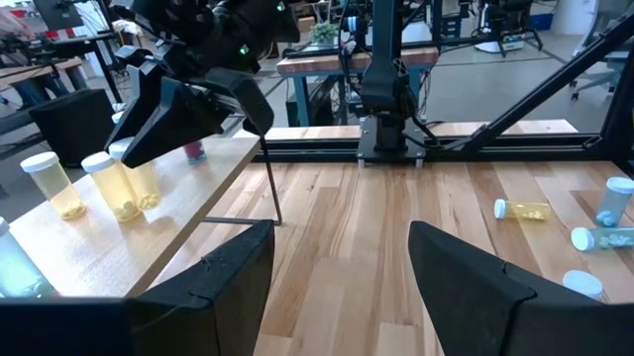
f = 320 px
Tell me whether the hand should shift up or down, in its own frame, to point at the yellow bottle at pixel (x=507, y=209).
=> down
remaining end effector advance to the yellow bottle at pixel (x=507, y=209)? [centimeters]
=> approximately 30.4 centimeters
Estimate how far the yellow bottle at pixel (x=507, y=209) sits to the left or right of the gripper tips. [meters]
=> right: 0.249 meters
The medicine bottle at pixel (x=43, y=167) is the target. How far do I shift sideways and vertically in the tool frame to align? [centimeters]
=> left: 25.8 centimeters and down: 3.1 centimeters
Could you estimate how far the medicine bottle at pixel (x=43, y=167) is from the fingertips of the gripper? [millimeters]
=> approximately 312 millimeters
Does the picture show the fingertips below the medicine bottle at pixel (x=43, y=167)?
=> yes
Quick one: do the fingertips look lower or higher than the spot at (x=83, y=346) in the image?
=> higher
